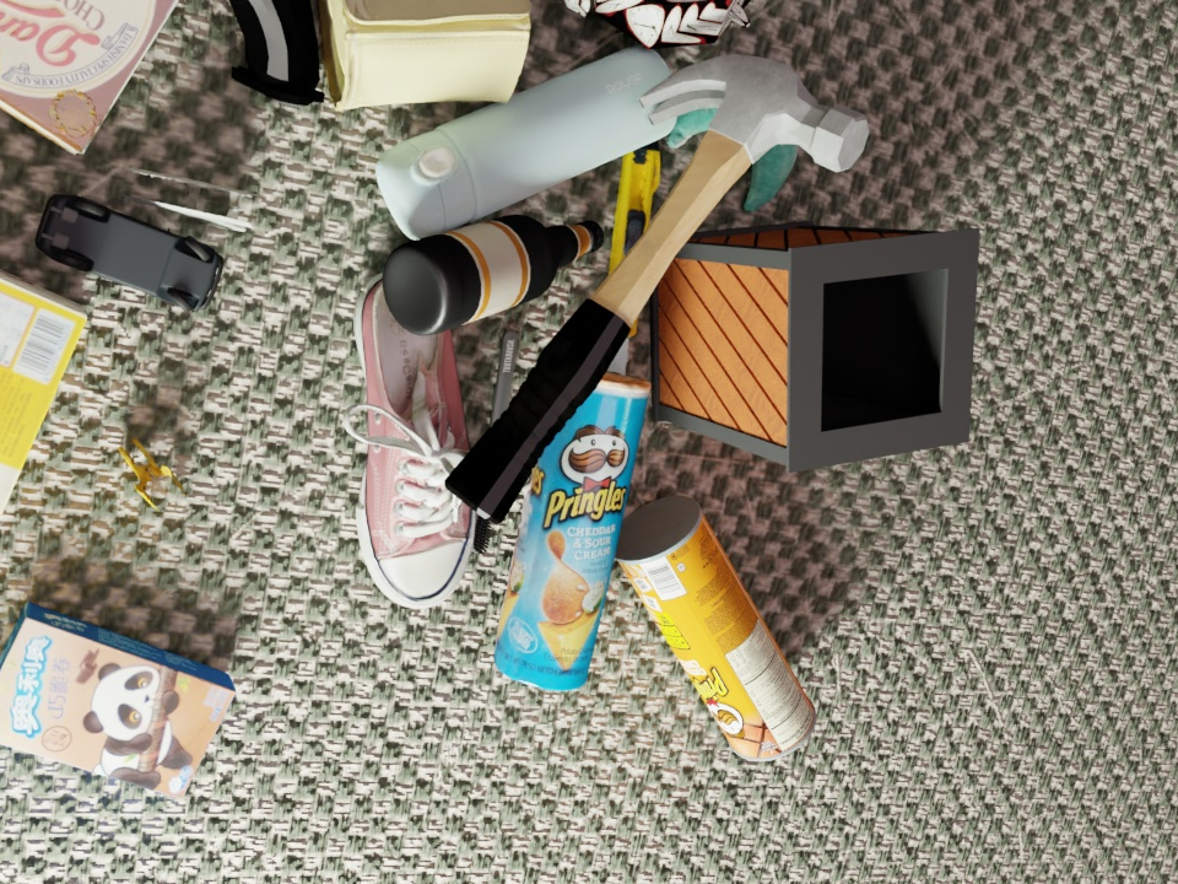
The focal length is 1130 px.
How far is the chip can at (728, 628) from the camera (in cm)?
88.0
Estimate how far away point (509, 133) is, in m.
0.71
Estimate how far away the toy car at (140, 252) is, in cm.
70.3
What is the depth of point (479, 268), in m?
0.72
